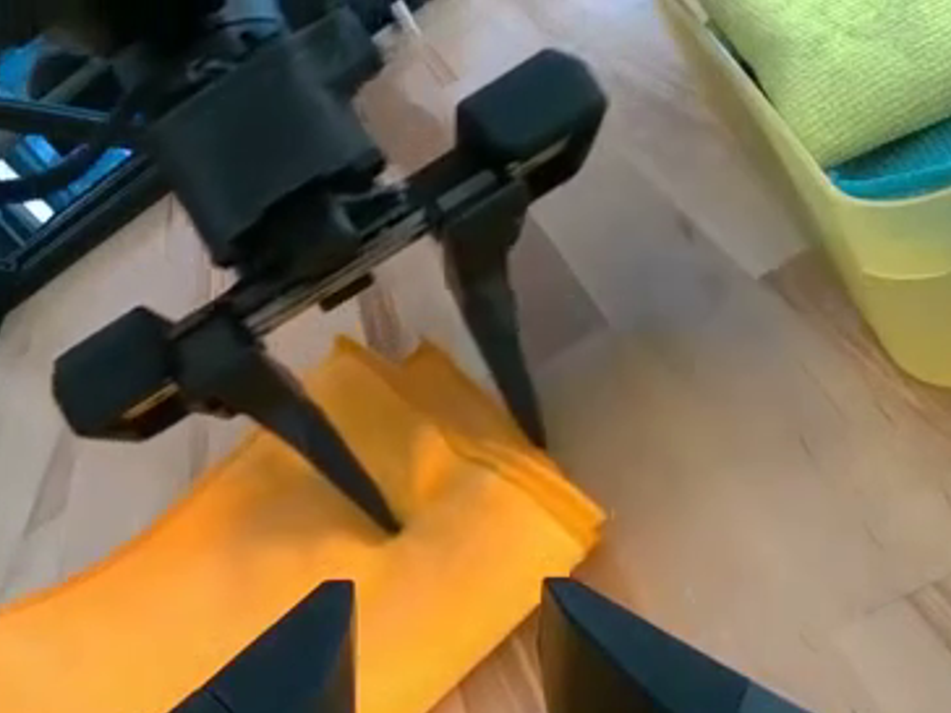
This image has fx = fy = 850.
Input: Does the light green towel near (915, 74) lie closer than 40 cm to the tips of the claw? Write 1 for yes and 0 for no.
Output: 1
